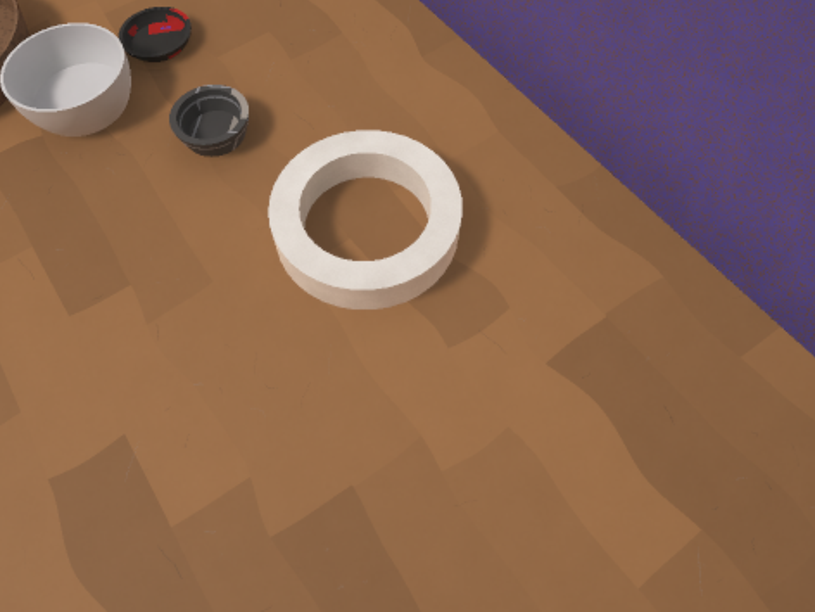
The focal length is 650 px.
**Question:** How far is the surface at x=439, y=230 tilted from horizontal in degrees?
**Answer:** 0

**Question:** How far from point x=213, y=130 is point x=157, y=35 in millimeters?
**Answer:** 107

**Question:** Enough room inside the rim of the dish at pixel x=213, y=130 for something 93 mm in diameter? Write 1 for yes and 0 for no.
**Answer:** 0

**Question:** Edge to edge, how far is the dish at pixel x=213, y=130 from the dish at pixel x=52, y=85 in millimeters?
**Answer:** 36

